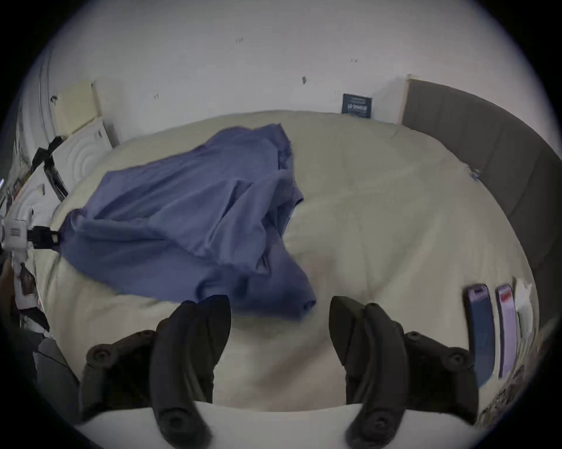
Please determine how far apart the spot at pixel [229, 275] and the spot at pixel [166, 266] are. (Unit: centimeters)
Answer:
Straight line: 10.0 centimetres.
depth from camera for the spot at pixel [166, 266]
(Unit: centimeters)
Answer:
Looks like 18.9 centimetres.
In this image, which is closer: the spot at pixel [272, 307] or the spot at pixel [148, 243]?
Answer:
That's the spot at pixel [272, 307].
